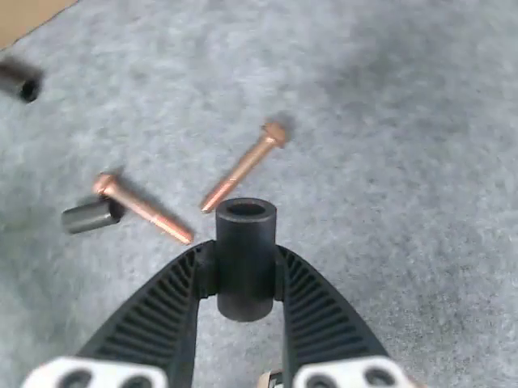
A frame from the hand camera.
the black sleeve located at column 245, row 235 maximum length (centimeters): 4.0
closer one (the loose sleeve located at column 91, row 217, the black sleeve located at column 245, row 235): black sleeve
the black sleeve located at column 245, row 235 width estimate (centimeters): 1.9
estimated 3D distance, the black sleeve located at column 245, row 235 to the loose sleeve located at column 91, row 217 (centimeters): 17.6
